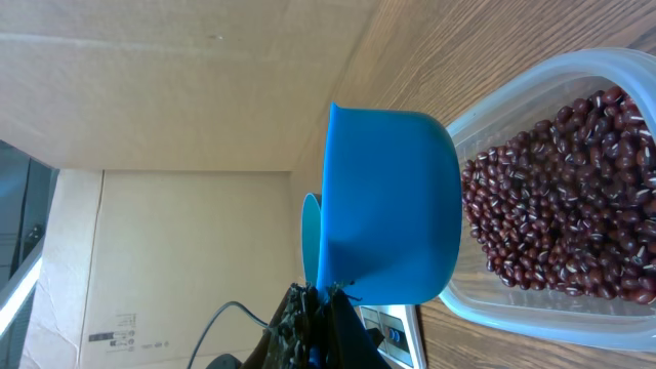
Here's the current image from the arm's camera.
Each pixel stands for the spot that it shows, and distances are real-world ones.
What's the length of the vector from pixel [23, 231] to pixel [452, 116]? around 344.6 centimeters
More than 100 centimeters between the camera and pixel [23, 231]? yes
Less than 110 centimeters from the camera: is that where pixel [122, 27] is? yes
Tell me the distance from the viewpoint to pixel [452, 116]. around 31.0 centimeters
How far away does pixel [320, 342] sit from the point where this was shot? around 7.5 centimeters
